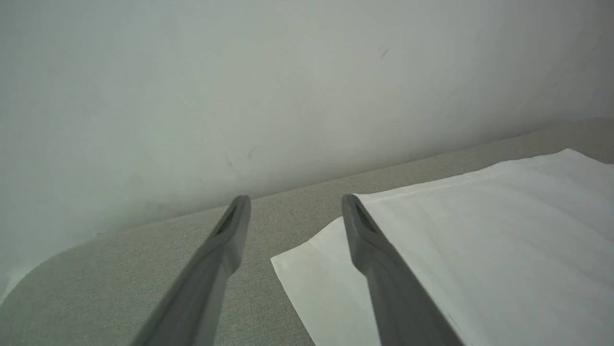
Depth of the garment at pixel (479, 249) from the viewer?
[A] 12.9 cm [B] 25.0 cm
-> [B]
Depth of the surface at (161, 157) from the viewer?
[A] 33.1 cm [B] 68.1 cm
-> [A]
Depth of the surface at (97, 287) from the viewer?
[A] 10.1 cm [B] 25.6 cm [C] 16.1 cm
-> [B]
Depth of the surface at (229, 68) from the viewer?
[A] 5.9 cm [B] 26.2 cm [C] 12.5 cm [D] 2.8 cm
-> [B]
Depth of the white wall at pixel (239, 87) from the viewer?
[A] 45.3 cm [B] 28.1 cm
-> [B]
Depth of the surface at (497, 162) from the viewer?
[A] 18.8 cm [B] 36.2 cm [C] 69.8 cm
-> [B]
